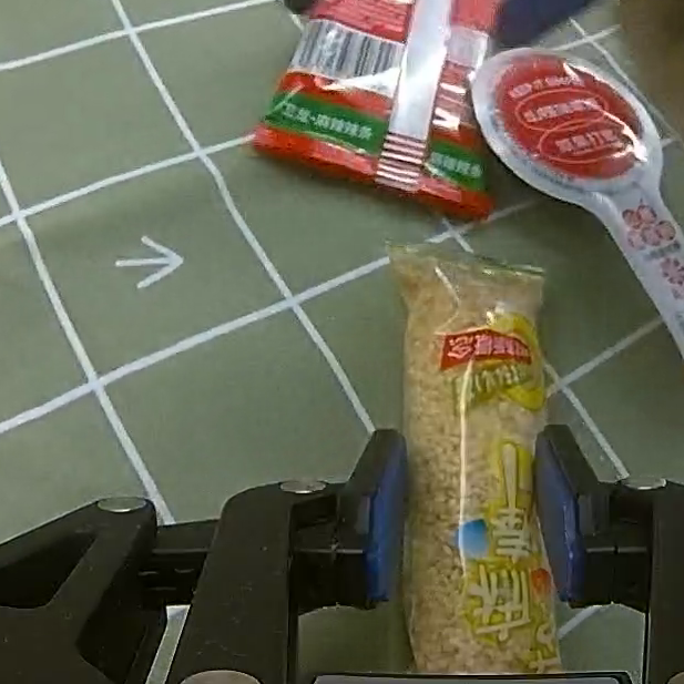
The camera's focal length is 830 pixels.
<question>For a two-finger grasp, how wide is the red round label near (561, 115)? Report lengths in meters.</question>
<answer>I'd put it at 0.048 m.</answer>
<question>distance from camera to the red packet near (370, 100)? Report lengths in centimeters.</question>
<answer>It's about 22.4 cm away.</answer>
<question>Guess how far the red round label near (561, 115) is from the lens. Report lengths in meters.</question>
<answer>Depth: 0.240 m.</answer>
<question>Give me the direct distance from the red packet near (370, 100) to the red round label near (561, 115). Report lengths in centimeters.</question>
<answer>About 5.6 cm apart.</answer>
